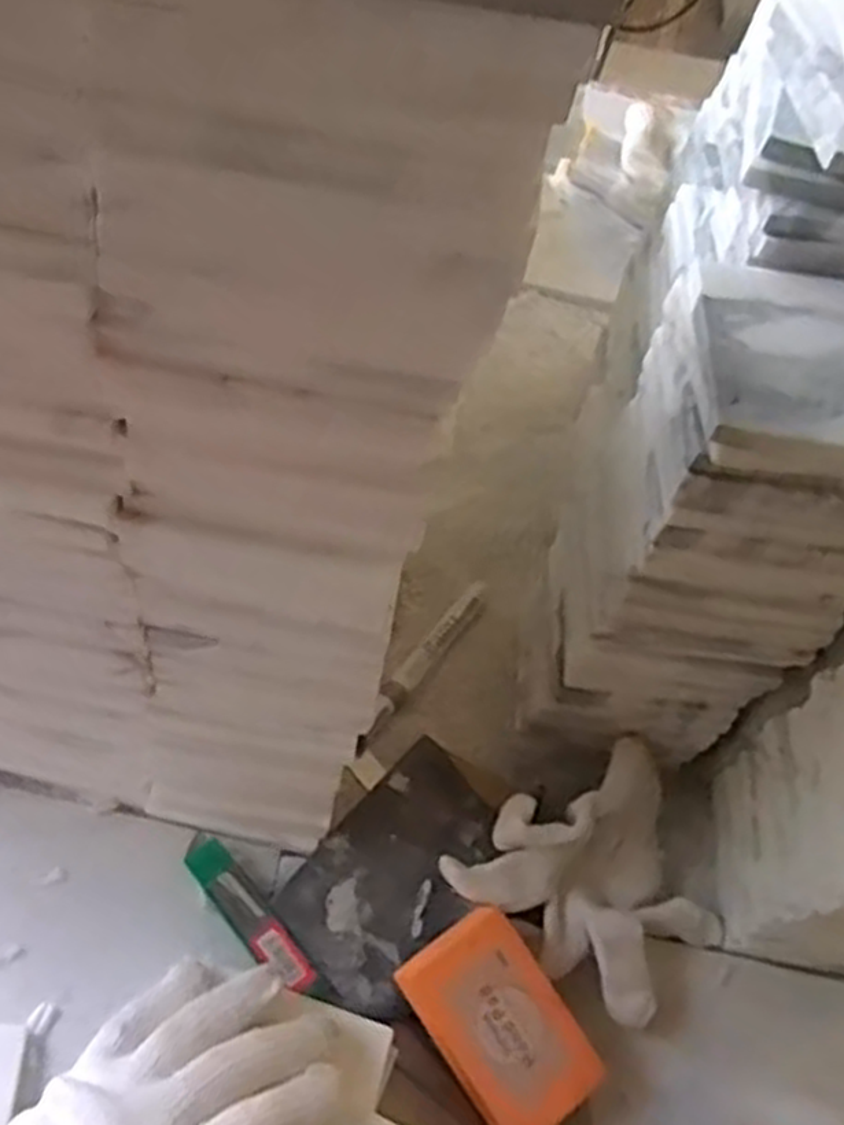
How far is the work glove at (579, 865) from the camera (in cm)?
53.5
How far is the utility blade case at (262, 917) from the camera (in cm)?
52.9
